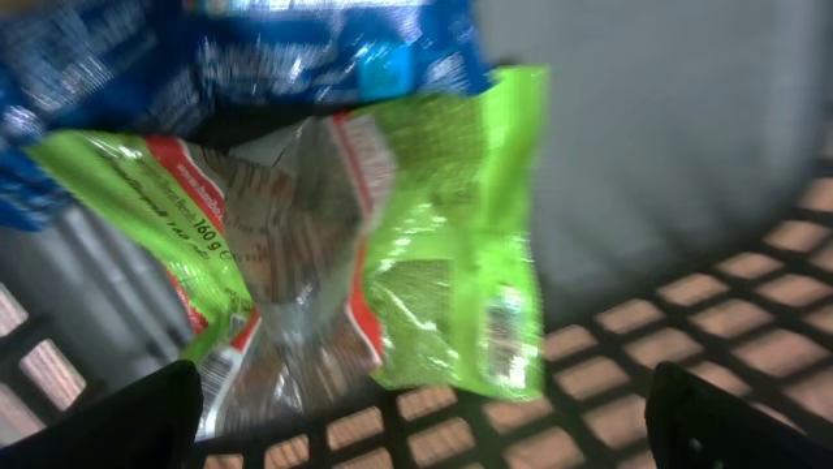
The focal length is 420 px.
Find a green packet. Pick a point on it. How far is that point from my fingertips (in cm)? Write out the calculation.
Where the fingertips would meet: at (413, 385), depth ≈ 9.5 cm
Green packet: at (452, 297), depth ≈ 17.8 cm
Forward = object depth − fingertip depth = 17.8 − 9.5 = 8.3 cm
Right of the fingertips ≈ 1.6 cm
Down from the fingertips ≈ -0.8 cm
Distance = √(forward² + right² + down²) = √(8.3² + 1.6² + (-0.8)²) = 8.5 cm
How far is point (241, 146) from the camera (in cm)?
16.6
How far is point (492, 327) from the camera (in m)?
0.18
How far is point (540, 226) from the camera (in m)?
0.21
